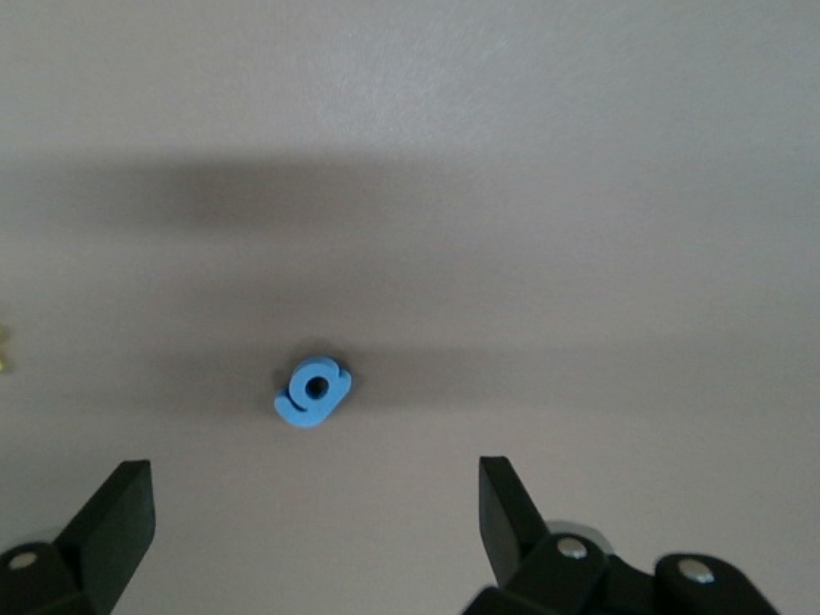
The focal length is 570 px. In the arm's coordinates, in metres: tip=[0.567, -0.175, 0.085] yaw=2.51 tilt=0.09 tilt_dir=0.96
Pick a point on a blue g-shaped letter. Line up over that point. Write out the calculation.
Blue g-shaped letter: at (313, 391)
Where the gripper would land: (325, 364)
Offset right in the picture: about -0.006 m
Offset up in the picture: about -0.016 m
Picture right, in the arm's axes = (cos(yaw), sin(yaw)) = (cos(2.51), sin(2.51)) = (-0.807, 0.590)
Picture up, in the arm's axes = (-sin(yaw), cos(yaw)) = (-0.590, -0.807)
Move = offset right * picture right + offset up * picture up = -0.006 * (-0.807, 0.590) + (-0.016) * (-0.590, -0.807) = (0.014, 0.009) m
Target = tip + move = (0.567, -0.175) + (0.014, 0.009) = (0.581, -0.166) m
Length of the move = sqrt(0.014^2 + 0.009^2) = 0.017 m
Lined up before moving (within 0.02 m)? 0.017 < 0.02, so yes
